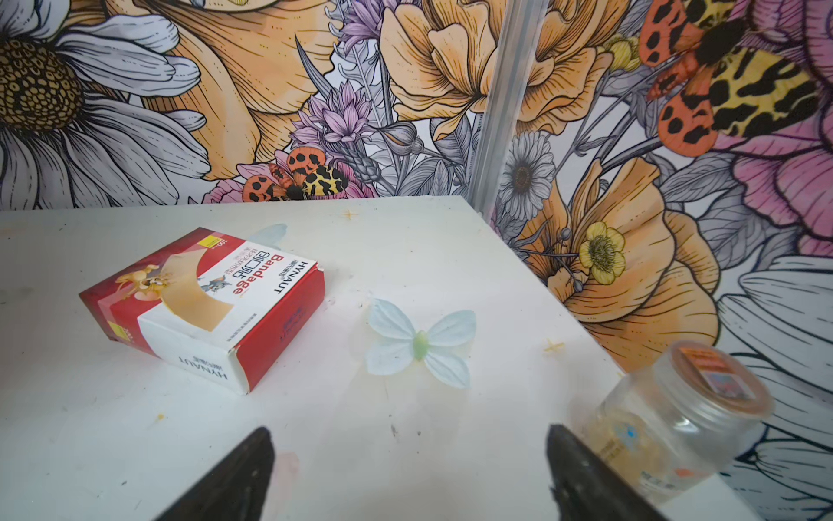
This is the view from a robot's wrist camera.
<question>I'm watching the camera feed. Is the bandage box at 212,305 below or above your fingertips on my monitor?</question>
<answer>Above.</answer>
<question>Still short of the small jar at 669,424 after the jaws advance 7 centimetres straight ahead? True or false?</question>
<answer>False.</answer>
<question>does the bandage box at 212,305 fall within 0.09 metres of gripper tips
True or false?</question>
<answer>False.</answer>
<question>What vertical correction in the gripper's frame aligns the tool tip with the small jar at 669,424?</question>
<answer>Down 3.6 centimetres.</answer>
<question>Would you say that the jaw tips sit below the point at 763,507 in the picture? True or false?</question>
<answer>False.</answer>
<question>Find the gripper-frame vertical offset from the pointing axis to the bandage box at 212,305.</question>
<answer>Down 2.6 centimetres.</answer>
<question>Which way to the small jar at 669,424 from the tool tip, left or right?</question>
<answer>Right.</answer>
